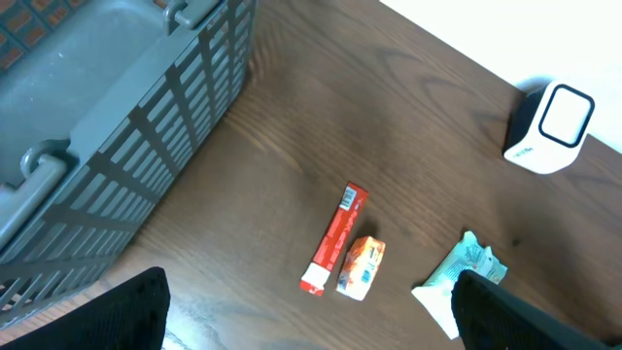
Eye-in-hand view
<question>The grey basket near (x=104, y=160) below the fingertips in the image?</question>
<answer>No.</answer>
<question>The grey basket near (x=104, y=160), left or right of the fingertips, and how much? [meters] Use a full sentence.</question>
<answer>For the fingers to line up with the grey basket near (x=104, y=160), the hand should shift 0.134 m left.</answer>
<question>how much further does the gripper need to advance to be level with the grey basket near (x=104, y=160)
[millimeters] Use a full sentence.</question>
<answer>The grey basket near (x=104, y=160) lies ahead of the gripper tips, along the gripper axis, by 114 mm.</answer>
